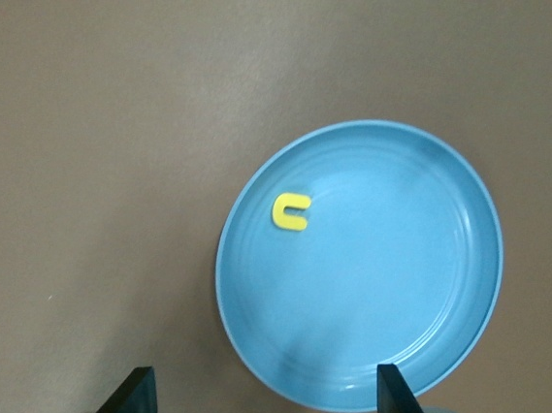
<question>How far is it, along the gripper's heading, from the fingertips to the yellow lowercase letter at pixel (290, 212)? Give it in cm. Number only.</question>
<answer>9.7</answer>
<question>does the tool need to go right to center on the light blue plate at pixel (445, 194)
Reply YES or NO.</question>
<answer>YES</answer>
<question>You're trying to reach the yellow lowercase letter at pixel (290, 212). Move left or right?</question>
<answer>right</answer>
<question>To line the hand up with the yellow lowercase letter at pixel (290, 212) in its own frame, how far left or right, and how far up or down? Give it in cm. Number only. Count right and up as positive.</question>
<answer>1.1, 6.3</answer>
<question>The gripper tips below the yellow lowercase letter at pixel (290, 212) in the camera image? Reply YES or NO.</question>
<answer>YES</answer>
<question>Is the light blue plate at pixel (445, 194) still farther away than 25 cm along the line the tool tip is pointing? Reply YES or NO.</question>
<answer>NO</answer>
